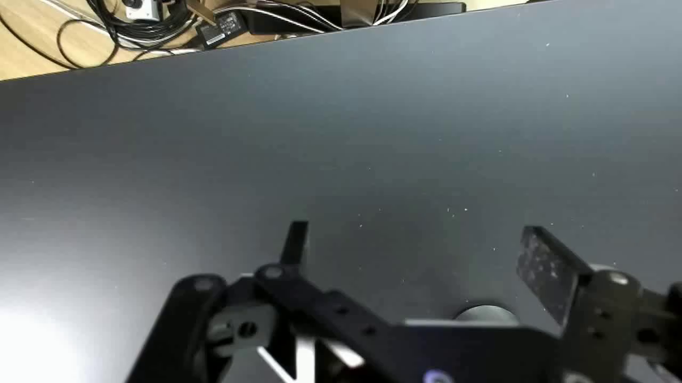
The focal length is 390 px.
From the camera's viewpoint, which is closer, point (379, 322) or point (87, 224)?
point (379, 322)

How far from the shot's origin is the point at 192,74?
1.399 feet

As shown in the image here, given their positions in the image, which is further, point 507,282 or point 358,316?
point 507,282

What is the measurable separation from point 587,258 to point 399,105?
28.5 centimetres

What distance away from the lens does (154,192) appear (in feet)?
1.48

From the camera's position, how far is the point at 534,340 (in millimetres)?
92

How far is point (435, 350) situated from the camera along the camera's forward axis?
80 mm

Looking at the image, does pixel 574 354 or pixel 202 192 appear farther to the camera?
pixel 202 192

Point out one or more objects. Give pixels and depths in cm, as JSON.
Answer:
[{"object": "smooth matt-black table", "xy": [372, 133], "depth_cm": 43.3}]

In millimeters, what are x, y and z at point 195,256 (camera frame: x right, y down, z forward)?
(-175, 75, 466)

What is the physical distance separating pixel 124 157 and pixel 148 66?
10.5 cm

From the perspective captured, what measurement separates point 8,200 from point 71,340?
187mm

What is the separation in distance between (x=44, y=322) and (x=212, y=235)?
24.6 cm

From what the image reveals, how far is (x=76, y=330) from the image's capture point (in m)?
0.49

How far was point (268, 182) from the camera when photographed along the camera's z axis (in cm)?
44.6

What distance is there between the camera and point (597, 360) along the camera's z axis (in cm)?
7.5

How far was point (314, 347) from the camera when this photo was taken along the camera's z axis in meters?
0.10

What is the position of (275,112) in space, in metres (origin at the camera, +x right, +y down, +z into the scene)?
(-0.074, -0.090, 0.431)
